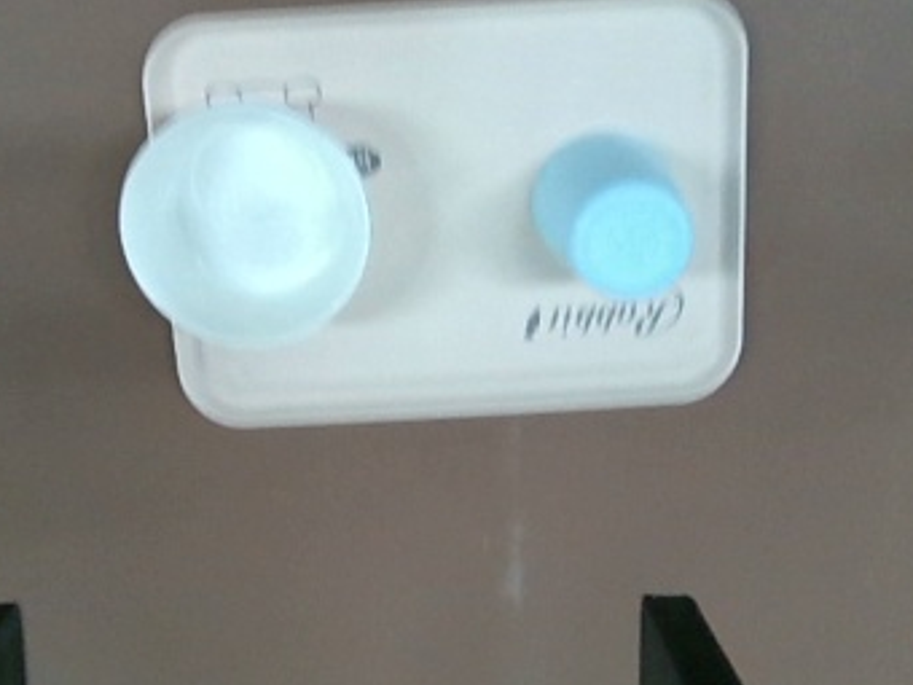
Which way should I slide the crop box to centre the white bowl at (x=243, y=197), left or right?
left
A person stands in front of the camera, facing it. Which of their hands, left or right, is nearer to the white bowl at (x=243, y=197)?
right
Which way should the gripper move sideways to bump into the light blue cup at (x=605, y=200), right or left, from the camera's view?
right
